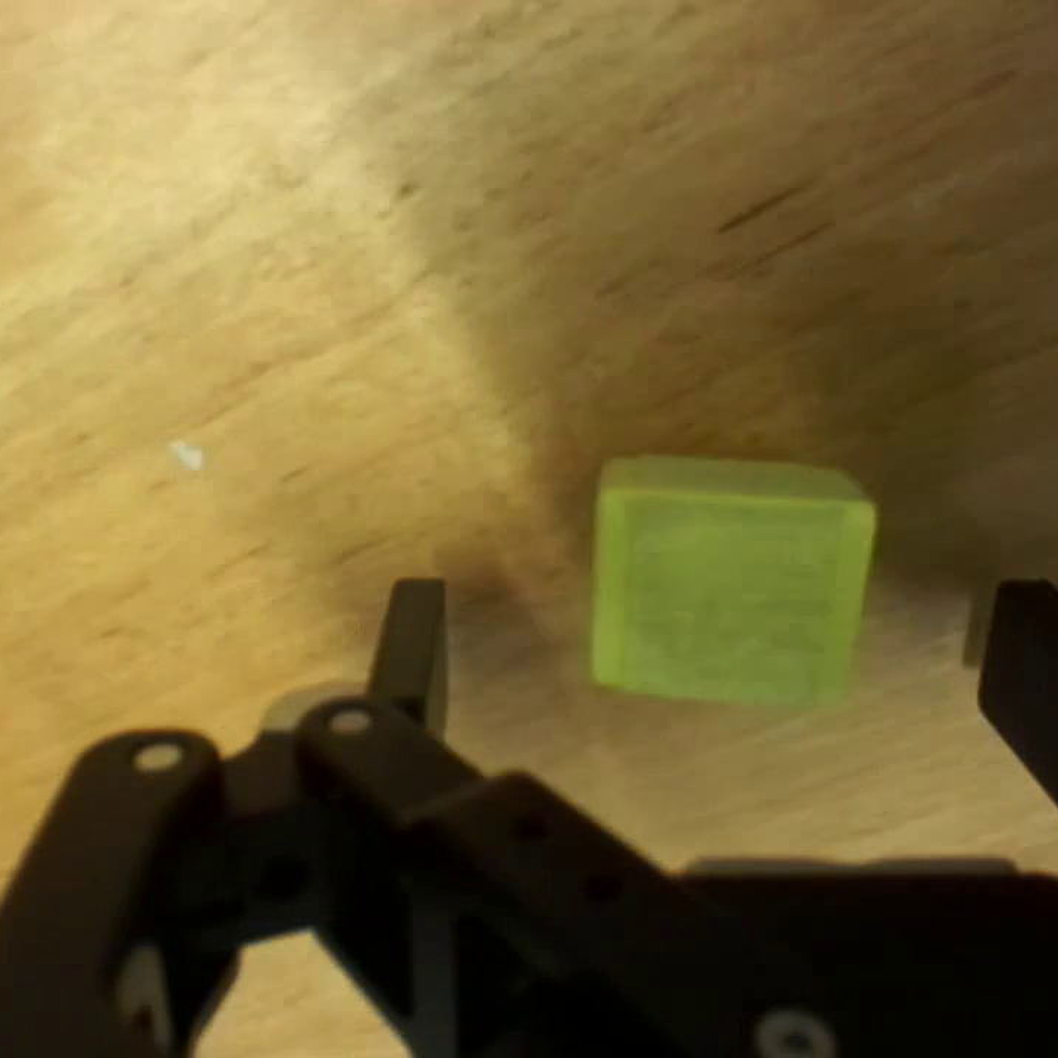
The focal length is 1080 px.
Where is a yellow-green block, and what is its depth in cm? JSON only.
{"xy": [736, 594], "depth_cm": 13.6}
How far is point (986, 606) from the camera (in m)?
0.17
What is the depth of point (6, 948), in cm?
8.3
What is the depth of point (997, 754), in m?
0.18
